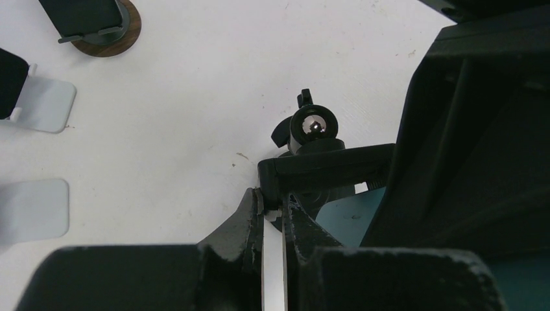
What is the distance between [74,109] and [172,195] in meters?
0.164

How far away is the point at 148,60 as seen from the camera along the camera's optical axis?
0.367m

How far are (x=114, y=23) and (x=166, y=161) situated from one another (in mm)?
168

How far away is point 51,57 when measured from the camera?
35.3cm

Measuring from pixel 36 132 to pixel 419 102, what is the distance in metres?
0.416

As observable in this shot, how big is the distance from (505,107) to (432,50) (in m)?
0.028

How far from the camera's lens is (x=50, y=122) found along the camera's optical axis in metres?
0.335

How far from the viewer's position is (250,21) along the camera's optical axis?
0.394 meters

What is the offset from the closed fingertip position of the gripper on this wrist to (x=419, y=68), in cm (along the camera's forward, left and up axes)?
(-5.7, -4.8, 4.8)

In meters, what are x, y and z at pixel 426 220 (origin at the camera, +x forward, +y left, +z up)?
(0.082, -0.043, -0.018)

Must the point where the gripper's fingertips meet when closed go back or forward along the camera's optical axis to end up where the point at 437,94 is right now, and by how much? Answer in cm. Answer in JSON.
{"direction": "back", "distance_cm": 5.6}

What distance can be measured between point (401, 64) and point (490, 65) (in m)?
0.383

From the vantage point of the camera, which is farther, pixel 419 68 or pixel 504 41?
pixel 419 68

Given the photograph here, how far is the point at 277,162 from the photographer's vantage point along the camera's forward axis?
0.138 m

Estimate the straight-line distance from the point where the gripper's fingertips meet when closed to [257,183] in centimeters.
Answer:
20.6

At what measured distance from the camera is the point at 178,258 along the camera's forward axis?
33 mm

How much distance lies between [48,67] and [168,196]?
0.743 feet

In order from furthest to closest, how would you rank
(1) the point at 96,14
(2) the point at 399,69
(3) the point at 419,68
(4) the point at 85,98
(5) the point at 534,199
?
(2) the point at 399,69 → (4) the point at 85,98 → (1) the point at 96,14 → (3) the point at 419,68 → (5) the point at 534,199

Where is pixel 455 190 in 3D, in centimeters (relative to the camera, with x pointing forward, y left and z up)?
(7.6, -4.8, -0.9)

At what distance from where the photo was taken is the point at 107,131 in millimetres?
345

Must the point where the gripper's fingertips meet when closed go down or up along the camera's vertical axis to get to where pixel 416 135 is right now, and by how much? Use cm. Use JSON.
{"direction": "up", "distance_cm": 2.6}

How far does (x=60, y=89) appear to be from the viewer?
34.4 centimetres

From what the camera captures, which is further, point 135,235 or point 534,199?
point 135,235

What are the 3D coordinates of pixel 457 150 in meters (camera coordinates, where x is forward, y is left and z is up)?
(0.076, -0.049, 0.002)

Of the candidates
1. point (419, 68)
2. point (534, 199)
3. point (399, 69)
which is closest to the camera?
point (534, 199)

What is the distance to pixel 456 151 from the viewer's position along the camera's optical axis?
0.249ft

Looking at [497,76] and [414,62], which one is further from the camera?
[414,62]
